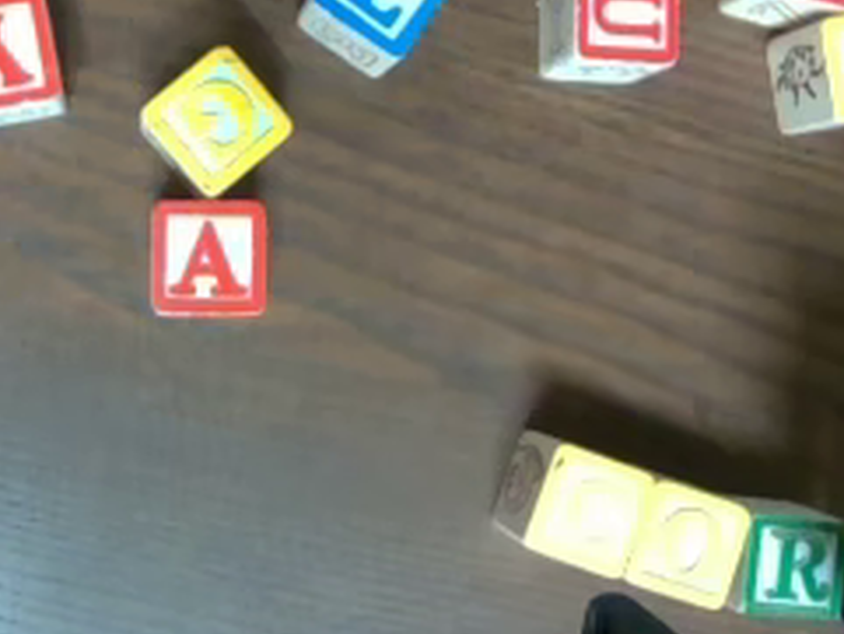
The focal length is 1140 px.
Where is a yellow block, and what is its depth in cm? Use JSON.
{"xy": [218, 127], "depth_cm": 30.4}
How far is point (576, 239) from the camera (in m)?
0.34
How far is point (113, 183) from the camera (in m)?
0.33
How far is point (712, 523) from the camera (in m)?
0.32
